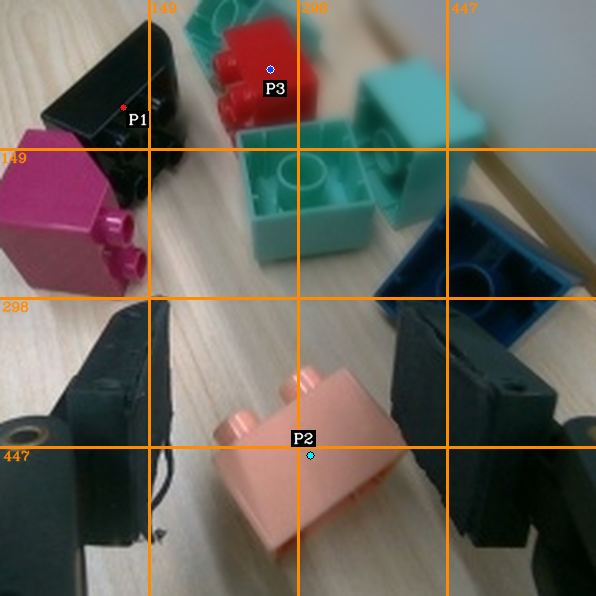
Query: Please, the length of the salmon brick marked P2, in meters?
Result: 0.03 metres or so.
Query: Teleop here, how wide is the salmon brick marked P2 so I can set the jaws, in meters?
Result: Around 0.02 metres across.
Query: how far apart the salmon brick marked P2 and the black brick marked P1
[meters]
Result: Roughly 0.10 metres.
